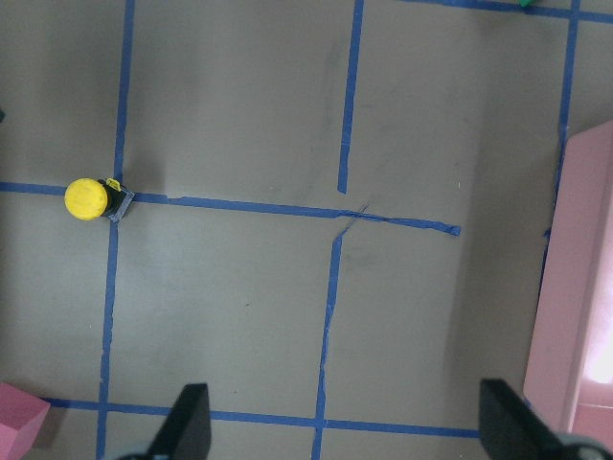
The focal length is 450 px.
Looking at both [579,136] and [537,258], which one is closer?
[579,136]

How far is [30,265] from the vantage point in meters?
0.483

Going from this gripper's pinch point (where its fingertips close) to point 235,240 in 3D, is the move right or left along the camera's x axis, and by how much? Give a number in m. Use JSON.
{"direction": "left", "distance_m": 0.091}

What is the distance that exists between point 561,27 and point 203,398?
1.747ft

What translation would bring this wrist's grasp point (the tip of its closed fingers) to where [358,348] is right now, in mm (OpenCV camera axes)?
(45, 73, 336)

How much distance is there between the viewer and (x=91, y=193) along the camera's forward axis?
1.323 feet

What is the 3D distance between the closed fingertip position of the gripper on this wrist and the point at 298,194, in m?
0.339

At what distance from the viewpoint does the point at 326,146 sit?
0.481 meters

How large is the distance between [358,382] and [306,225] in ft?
0.611

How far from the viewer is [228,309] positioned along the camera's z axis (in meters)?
0.490

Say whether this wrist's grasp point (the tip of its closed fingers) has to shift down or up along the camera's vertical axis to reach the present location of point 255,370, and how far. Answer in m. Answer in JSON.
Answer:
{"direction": "down", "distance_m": 0.097}

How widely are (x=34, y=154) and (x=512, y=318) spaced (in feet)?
1.818

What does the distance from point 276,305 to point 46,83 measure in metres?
0.341

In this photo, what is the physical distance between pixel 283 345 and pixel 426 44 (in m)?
0.362

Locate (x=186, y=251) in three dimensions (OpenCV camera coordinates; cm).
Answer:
(-13.2, 2.2, 48.6)

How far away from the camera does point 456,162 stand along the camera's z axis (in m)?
0.486

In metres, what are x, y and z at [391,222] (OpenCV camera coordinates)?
(0.092, -0.009, 0.488)

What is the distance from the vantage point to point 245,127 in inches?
18.83

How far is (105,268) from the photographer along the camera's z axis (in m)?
0.485

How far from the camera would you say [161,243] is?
1.589ft

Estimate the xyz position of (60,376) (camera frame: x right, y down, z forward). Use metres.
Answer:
(-0.273, 0.160, 0.491)

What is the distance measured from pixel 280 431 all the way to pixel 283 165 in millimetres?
298

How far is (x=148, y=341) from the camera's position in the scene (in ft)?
1.610
